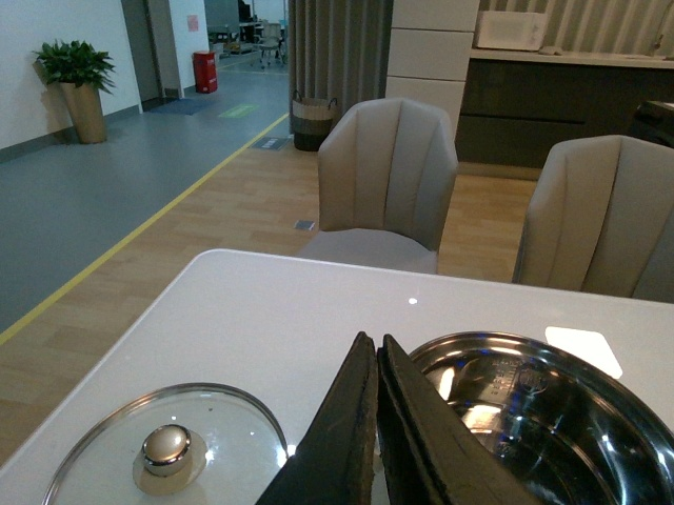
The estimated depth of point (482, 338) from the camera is 17 in.
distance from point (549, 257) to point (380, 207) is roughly 25 in
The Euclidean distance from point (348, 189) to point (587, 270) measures 32 in.
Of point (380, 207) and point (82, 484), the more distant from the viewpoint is point (380, 207).
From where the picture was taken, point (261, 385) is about 22 in away.
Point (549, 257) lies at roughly 45 in from the camera.
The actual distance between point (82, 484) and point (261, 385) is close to 9 in.
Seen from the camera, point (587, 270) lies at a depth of 47 in.
